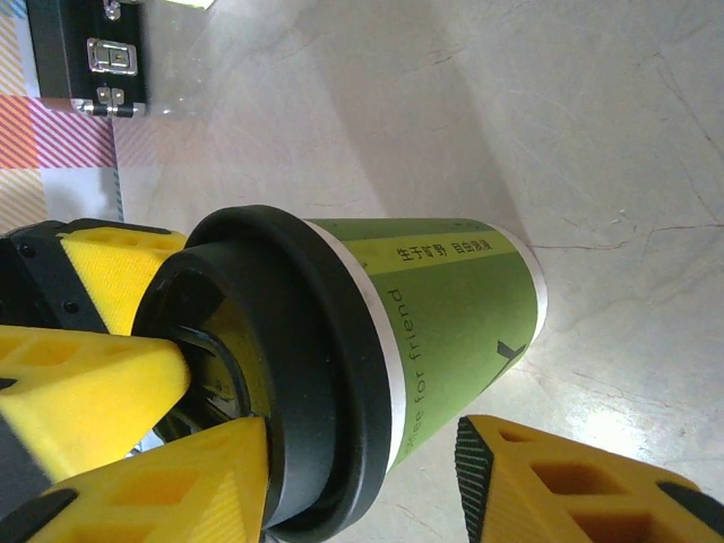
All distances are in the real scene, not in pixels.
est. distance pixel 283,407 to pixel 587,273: 5 in.
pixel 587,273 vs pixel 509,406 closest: Pixel 587,273.
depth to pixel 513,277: 6 in.
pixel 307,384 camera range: 3 in.
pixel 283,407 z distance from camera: 3 in.
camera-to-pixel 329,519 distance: 4 in.
